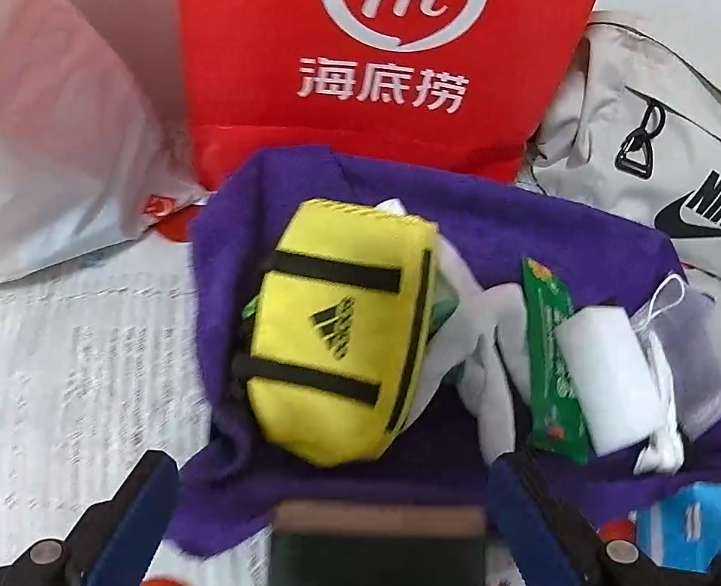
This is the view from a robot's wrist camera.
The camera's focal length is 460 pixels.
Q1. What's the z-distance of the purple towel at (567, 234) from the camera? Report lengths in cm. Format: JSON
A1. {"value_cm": 31.7}

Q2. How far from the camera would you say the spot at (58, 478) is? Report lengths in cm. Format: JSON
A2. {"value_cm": 17.4}

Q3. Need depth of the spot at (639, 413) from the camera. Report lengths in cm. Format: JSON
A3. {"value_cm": 21.4}

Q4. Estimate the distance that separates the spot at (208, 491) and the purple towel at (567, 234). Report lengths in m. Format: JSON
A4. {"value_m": 0.292}

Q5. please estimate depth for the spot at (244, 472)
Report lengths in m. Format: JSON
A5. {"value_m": 0.162}

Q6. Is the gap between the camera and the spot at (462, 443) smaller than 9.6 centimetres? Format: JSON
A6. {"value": false}

